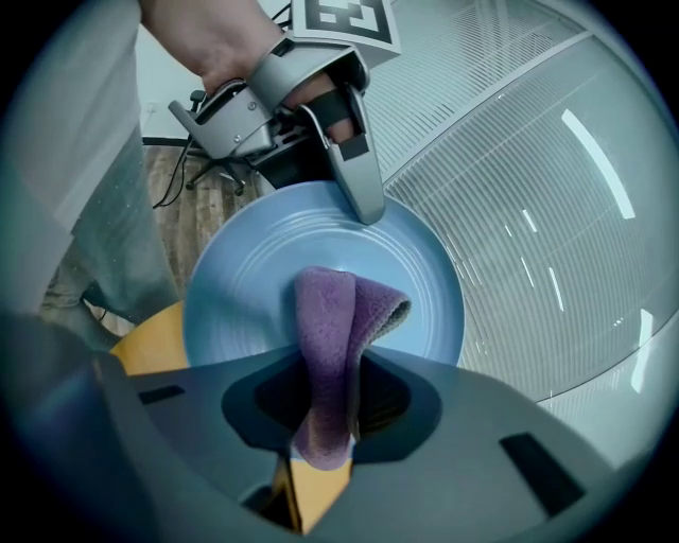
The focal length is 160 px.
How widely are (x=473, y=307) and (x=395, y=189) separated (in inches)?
21.55

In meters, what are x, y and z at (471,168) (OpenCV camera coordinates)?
(0.463, -0.341, 0.397)

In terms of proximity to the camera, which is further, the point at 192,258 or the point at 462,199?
the point at 192,258

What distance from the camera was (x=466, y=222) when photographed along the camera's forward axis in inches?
17.51

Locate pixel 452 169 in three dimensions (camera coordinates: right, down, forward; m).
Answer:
(0.413, -0.352, 0.443)

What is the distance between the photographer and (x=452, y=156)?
43.2cm

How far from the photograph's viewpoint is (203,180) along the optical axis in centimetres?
93.6

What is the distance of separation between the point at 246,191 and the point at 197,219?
0.474 meters

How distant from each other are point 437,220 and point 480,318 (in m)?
0.386

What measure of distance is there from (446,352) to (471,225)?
1.709 ft

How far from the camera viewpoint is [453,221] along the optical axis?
1.555 feet

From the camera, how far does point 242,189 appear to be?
112.1 centimetres

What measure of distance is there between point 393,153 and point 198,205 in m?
1.252

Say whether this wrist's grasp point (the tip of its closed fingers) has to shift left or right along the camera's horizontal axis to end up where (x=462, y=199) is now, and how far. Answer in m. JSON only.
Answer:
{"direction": "right", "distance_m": 0.439}

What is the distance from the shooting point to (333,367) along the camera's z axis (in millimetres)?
69

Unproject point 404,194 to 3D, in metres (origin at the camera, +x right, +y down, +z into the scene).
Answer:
(0.274, -0.295, 0.584)

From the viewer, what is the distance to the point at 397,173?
1.890 ft

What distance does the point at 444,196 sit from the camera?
1.586 ft

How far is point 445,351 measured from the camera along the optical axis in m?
0.120

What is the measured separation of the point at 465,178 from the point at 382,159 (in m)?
0.352

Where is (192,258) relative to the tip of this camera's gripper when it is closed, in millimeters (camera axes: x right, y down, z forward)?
(-858, -107, 653)
